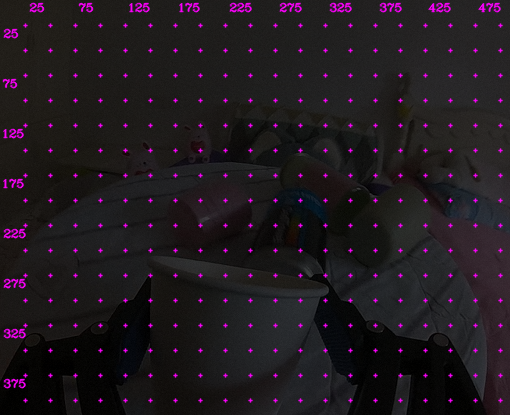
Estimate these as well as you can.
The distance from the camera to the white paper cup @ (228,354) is 0.069 meters.
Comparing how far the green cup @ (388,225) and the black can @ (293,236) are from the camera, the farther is the green cup.
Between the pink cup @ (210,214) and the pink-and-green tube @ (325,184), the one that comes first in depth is the pink cup.
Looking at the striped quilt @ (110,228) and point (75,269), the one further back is the striped quilt @ (110,228).
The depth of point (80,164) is 1.177 meters.
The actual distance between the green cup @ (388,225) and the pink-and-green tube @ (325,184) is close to 0.101 meters.
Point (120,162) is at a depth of 1.223 meters.
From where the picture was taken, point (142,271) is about 0.203 meters away.
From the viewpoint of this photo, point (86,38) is 1.212 meters away.
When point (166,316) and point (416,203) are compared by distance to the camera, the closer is point (166,316).
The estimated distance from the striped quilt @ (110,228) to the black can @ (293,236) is 0.211 meters.
